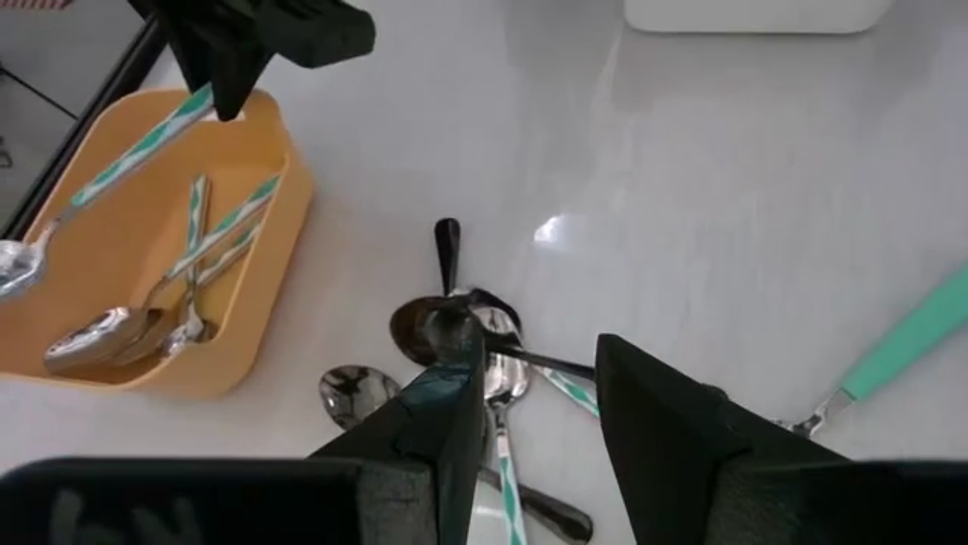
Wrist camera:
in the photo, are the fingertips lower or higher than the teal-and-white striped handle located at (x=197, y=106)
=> In the photo, the fingertips appear lower than the teal-and-white striped handle located at (x=197, y=106).
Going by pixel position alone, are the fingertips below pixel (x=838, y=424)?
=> No.
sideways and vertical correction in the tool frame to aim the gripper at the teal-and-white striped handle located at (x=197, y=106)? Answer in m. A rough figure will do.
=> In the tool frame, pointing the fingers straight at the teal-and-white striped handle located at (x=197, y=106) calls for a shift of 0.18 m to the left and 0.05 m up.
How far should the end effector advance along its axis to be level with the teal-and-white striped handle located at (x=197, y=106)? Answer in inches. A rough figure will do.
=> 8 in ahead.
